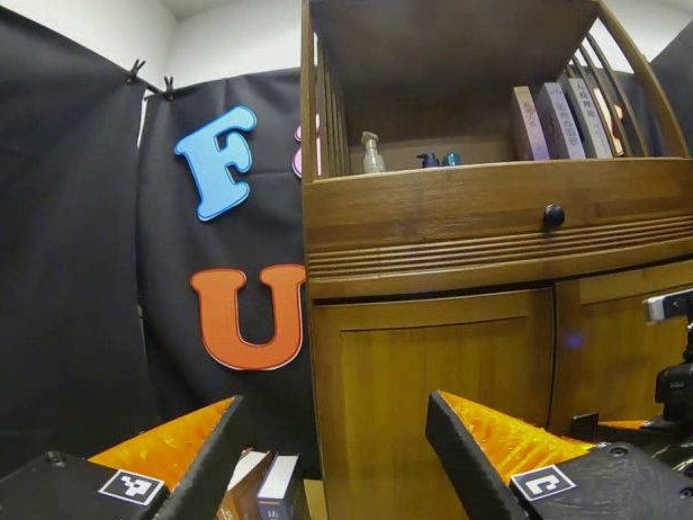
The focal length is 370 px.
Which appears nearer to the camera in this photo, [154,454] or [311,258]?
[154,454]

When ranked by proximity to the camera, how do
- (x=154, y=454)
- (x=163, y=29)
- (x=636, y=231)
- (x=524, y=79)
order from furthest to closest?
1. (x=163, y=29)
2. (x=524, y=79)
3. (x=636, y=231)
4. (x=154, y=454)

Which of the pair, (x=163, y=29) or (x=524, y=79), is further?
(x=163, y=29)

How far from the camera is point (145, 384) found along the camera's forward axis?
2.444 ft

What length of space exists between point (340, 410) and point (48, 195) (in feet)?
2.422

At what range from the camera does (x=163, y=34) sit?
54.27 inches

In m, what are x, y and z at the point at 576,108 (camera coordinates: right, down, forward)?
(0.458, -0.330, 0.545)

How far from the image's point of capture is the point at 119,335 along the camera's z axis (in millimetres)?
708

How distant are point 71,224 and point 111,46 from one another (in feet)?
3.824

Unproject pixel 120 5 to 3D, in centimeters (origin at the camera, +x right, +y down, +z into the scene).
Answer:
(-111.4, -139.1, 105.3)

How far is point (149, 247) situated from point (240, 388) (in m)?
0.459

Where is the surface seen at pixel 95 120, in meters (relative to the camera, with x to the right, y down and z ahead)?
(-0.633, -0.384, 0.676)

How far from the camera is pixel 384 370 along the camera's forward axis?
35.6cm

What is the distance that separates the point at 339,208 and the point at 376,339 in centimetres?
15.6

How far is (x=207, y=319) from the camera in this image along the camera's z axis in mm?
801

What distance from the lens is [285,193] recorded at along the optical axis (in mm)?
822

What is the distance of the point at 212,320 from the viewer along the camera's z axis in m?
0.800

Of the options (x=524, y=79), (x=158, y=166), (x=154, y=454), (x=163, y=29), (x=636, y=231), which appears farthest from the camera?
(x=163, y=29)

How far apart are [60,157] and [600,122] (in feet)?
3.735

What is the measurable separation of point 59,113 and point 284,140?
1.920ft

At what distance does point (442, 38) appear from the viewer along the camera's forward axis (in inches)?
21.92

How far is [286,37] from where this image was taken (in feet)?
4.437

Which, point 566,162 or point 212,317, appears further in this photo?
point 212,317
